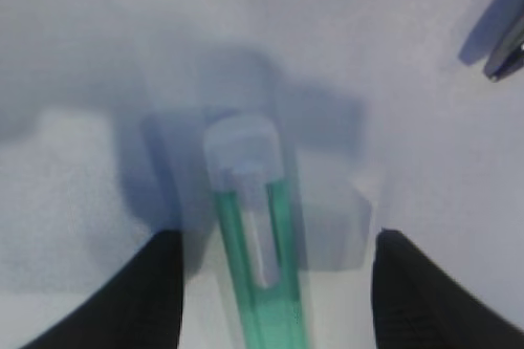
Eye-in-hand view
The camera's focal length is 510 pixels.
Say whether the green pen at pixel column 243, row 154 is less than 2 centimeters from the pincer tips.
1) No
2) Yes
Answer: 1
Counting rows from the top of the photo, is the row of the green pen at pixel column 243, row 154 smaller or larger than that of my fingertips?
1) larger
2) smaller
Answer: 2
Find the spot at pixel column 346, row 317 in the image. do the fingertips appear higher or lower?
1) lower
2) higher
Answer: 2
